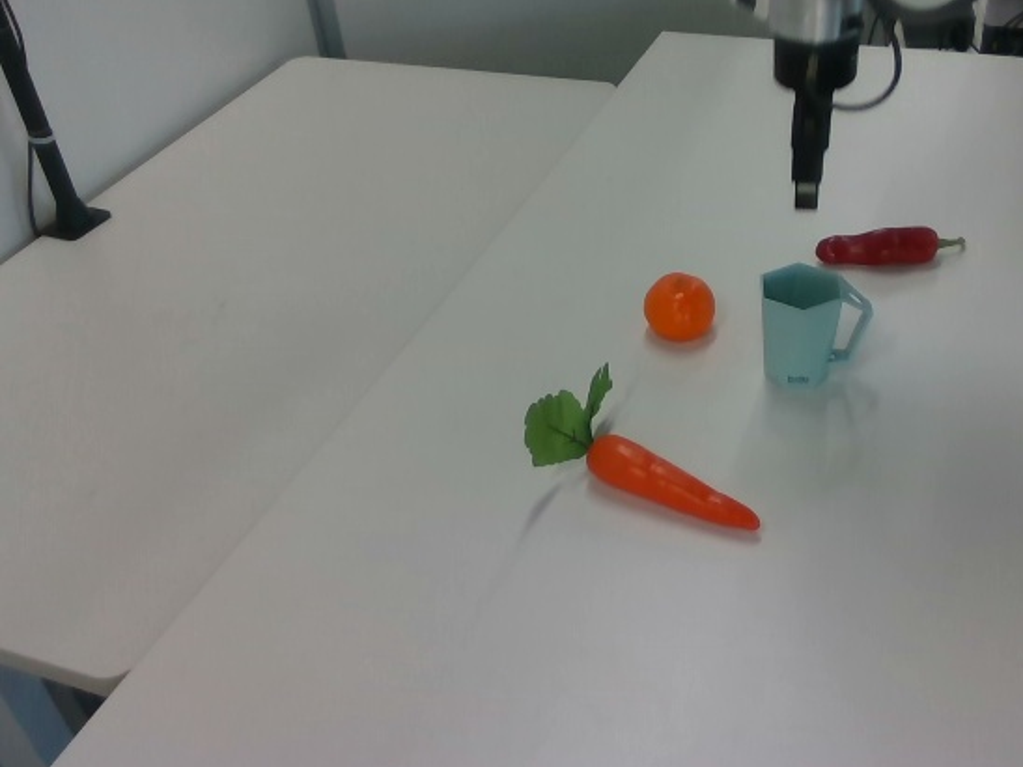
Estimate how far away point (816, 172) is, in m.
1.01
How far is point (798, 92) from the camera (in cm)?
100.9
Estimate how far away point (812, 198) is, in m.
1.05
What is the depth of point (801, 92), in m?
1.01
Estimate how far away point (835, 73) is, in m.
0.99
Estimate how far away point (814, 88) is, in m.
1.00
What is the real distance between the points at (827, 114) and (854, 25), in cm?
9.8
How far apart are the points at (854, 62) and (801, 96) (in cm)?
5.3
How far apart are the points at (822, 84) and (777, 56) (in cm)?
4.7
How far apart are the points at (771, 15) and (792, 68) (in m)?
0.05
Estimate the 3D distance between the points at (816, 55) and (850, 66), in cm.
3.2
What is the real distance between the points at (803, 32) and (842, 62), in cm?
5.1
